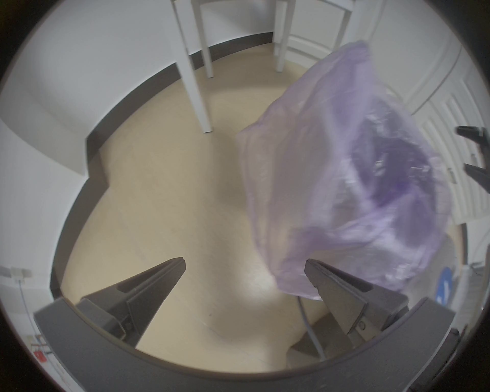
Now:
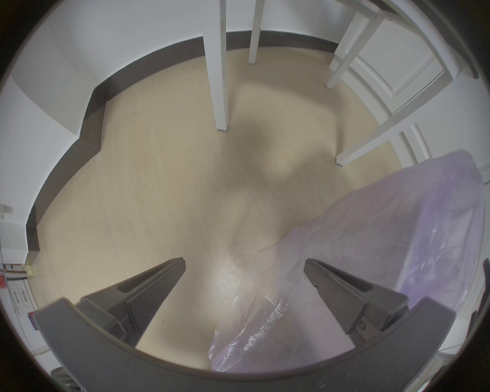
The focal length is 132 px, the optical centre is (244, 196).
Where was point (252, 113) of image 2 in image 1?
[226, 112]
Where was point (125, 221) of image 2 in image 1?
[152, 230]
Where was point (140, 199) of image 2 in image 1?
[159, 206]
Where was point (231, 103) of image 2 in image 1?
[207, 111]
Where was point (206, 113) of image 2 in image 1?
[191, 125]
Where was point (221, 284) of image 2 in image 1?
[251, 249]
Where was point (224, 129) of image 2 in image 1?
[210, 130]
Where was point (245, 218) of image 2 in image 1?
[251, 186]
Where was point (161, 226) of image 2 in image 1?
[184, 220]
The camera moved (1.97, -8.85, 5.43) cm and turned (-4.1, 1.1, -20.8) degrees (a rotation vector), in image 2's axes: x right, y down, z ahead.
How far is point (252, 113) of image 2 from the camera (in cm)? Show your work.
Same point in image 1: (226, 112)
Lens distortion: too large to triangulate
Depth ≈ 31.4 cm
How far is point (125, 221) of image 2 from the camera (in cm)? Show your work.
Same point in image 1: (152, 230)
Lens distortion: too large to triangulate
Depth ≈ 25.4 cm
